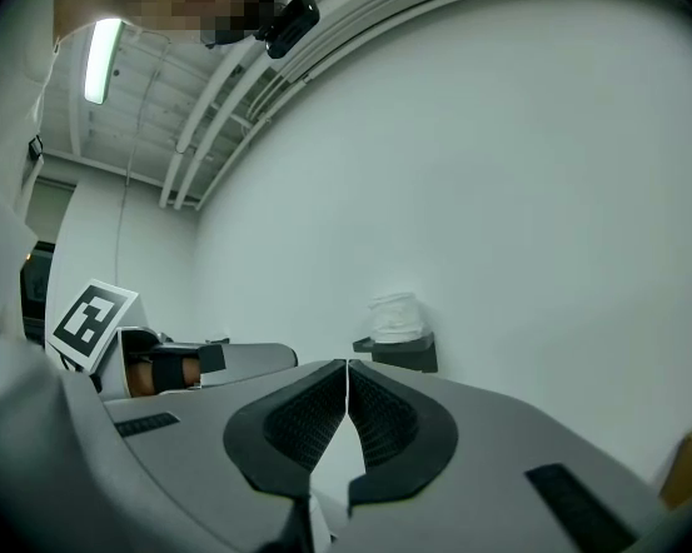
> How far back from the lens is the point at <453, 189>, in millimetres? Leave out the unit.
391
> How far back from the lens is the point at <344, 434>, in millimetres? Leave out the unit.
496
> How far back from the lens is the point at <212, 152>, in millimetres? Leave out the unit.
1362
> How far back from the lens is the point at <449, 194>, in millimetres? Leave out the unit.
397
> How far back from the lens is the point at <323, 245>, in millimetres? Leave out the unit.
623
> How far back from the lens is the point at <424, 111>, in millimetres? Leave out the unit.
438
